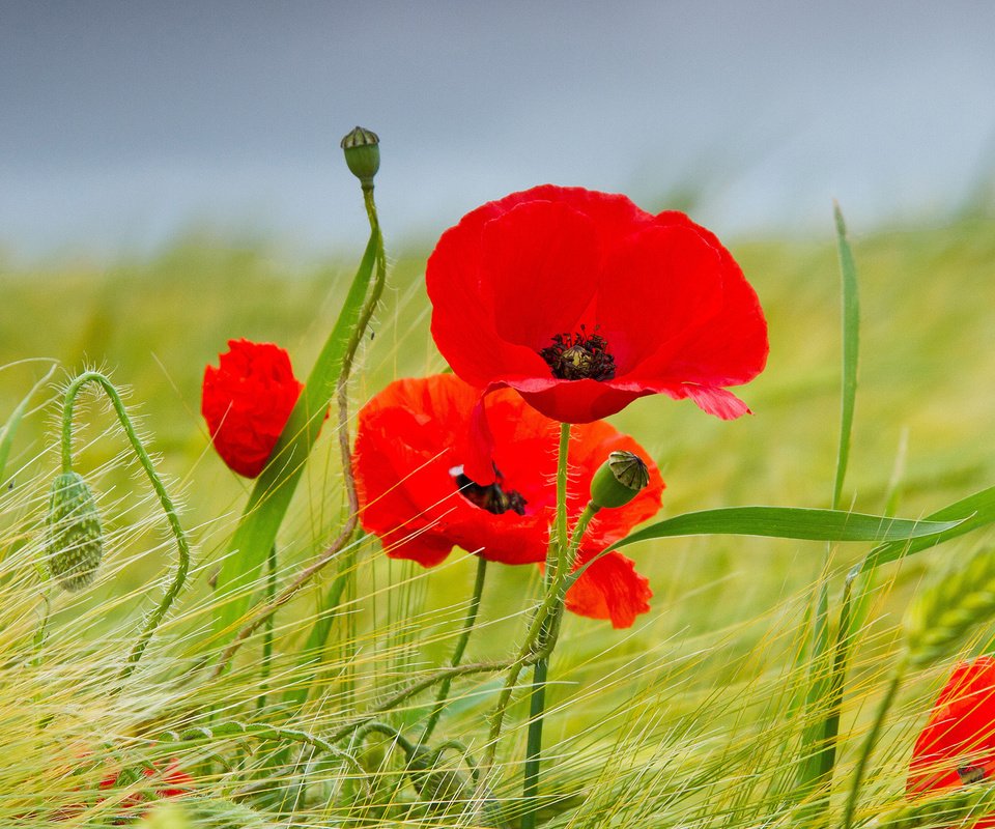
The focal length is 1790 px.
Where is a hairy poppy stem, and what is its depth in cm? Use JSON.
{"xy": [345, 448], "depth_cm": 37.9}
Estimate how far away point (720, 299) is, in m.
0.34
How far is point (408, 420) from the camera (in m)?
0.38
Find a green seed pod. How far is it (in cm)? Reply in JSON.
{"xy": [73, 533], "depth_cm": 34.4}
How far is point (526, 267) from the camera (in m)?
0.35
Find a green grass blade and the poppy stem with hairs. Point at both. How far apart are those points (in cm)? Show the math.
Green grass blade: at (822, 656), depth ~ 36.9 cm
Poppy stem with hairs: at (155, 486), depth ~ 35.8 cm
Gap in the image plane ~ 14.0 cm
Depth gap = 36.9 - 35.8 = 1.1 cm
Straight-line distance = sqrt(gap in the image plane**2 + depth gap**2) = sqrt(14.0**2 + 1.1**2) = 14.0 cm
